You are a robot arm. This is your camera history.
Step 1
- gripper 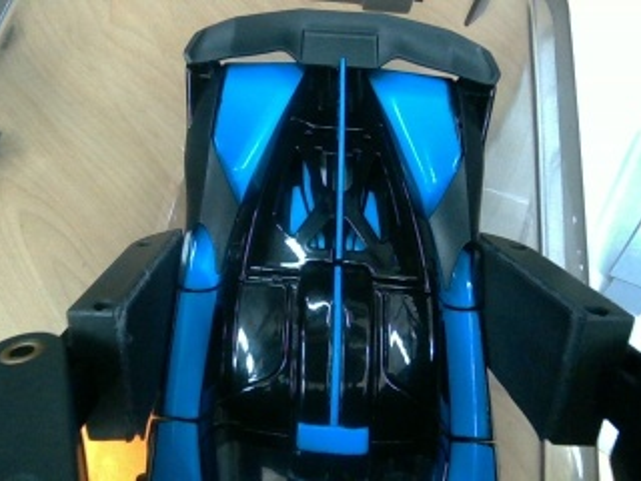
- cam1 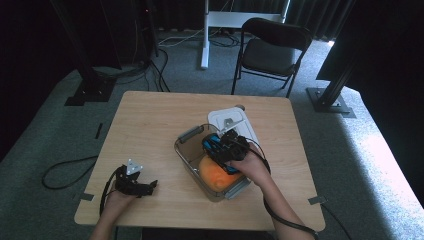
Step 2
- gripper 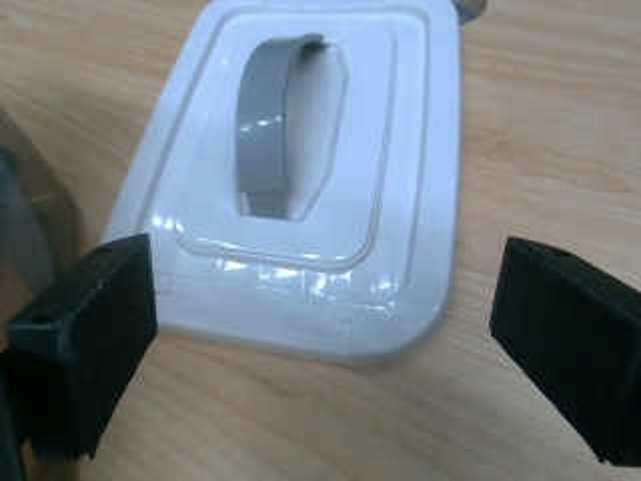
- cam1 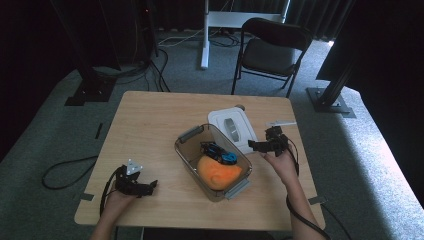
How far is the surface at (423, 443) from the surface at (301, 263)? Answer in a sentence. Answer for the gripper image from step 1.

Going straight from the surface at (423, 443) to the surface at (301, 263) covers 0.042 metres.

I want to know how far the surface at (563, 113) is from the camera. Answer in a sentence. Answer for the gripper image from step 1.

Looking through the camera, the surface at (563, 113) is about 0.109 metres away.

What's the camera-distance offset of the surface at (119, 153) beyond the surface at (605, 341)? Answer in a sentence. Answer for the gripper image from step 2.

The surface at (119, 153) sits deeper in the scene than the surface at (605, 341), by 0.176 metres.

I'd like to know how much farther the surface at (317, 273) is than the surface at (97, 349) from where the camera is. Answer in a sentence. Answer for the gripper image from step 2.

Behind the surface at (97, 349), at a greater camera distance, sits the surface at (317, 273), by 0.132 metres.

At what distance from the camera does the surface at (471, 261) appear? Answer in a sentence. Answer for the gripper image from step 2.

From the lens, the surface at (471, 261) is about 0.204 metres away.

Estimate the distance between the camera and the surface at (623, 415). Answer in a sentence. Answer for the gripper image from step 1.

The surface at (623, 415) lies at roughly 0.070 metres from the camera.

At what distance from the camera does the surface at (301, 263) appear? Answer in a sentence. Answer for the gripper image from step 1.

The picture puts the surface at (301, 263) at a depth of 0.090 metres.

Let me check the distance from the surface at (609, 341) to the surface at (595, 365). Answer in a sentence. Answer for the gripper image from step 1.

A string stretched from the surface at (609, 341) to the surface at (595, 365) would measure 0.004 metres.

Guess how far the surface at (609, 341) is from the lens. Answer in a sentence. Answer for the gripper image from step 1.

The range from the camera to the surface at (609, 341) is 0.070 metres.

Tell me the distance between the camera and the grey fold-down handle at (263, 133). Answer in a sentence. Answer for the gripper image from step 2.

Seen from the camera, the grey fold-down handle at (263, 133) lies at a depth of 0.195 metres.

